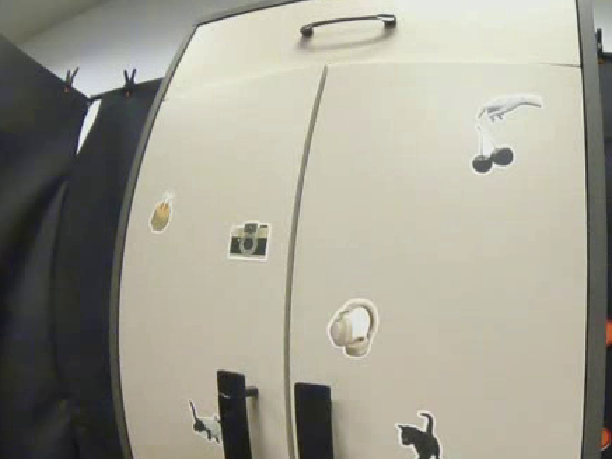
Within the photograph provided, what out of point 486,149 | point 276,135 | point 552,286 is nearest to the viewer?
point 552,286

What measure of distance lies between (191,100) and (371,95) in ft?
0.92

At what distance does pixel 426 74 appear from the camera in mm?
460

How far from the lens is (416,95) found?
1.488ft

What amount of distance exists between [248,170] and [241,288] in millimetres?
150

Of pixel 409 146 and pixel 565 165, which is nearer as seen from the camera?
pixel 565 165

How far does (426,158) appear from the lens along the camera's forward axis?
0.42 metres

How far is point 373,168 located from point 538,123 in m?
0.17

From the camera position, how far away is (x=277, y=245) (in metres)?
0.46

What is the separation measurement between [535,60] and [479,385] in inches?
15.34

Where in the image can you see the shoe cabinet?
(366, 337)

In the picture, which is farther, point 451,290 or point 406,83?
point 406,83

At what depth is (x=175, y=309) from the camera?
507 mm

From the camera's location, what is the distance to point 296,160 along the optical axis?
487 millimetres

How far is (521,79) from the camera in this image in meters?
0.41

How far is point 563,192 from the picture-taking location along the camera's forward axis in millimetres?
361

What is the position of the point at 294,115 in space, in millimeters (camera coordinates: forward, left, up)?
(512, 21, 147)

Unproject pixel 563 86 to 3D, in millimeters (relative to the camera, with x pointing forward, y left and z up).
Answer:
(394, -253, 181)
